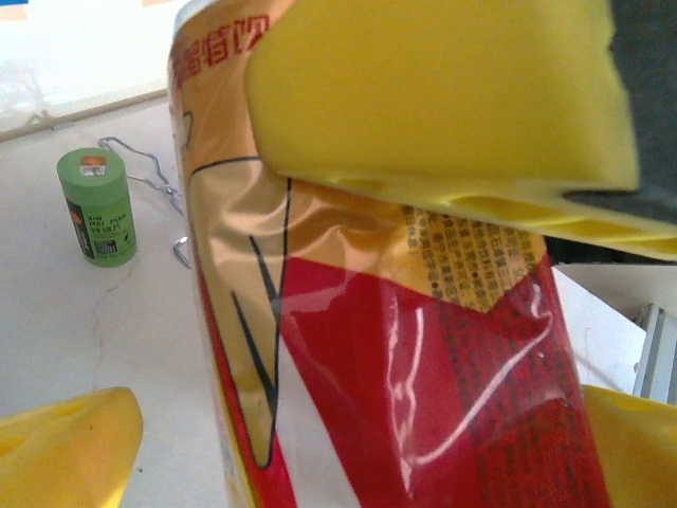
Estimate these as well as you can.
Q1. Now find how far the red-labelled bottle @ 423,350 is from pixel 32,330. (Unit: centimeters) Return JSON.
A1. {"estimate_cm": 41}

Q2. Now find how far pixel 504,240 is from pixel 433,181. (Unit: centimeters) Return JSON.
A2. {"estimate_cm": 2}

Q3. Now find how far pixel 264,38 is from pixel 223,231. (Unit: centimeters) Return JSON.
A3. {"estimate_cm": 2}

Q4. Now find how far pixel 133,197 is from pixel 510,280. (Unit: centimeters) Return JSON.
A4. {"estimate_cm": 49}

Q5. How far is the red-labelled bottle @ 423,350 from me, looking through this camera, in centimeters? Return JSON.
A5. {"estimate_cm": 5}

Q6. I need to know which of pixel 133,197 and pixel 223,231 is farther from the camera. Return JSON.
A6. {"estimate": "pixel 133,197"}

